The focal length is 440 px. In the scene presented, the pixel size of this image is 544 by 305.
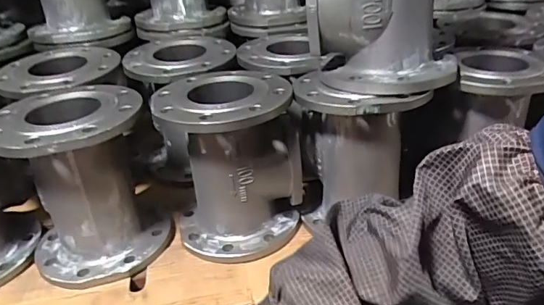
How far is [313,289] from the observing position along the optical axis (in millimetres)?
284

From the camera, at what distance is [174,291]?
643 mm

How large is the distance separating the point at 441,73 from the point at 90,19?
0.755 metres

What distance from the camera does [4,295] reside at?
658mm

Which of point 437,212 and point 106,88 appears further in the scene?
point 106,88

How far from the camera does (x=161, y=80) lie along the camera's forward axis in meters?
0.773

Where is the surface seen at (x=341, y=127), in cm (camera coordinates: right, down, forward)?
(10.6, -3.9, 66.2)

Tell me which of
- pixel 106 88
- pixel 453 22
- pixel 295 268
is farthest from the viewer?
pixel 453 22

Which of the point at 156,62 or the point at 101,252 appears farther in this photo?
the point at 156,62

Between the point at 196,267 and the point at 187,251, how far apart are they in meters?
0.040

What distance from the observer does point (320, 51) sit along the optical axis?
640mm

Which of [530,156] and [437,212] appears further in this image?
[437,212]

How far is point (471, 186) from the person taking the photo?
243 millimetres

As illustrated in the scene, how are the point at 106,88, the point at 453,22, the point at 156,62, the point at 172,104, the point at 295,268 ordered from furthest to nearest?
the point at 453,22
the point at 156,62
the point at 106,88
the point at 172,104
the point at 295,268

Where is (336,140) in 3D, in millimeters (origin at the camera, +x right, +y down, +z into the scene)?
(100, -18, 665)

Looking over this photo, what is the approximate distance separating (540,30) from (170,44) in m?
0.742

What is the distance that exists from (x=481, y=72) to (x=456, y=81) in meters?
0.062

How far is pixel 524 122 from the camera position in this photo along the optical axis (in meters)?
0.694

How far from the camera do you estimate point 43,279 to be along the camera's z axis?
673 mm

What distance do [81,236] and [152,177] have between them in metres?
0.259

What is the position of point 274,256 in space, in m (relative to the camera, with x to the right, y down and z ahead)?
(0.004, 0.168, 0.706)

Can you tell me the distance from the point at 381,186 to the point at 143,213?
0.430 meters

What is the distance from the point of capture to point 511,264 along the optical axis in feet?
0.817
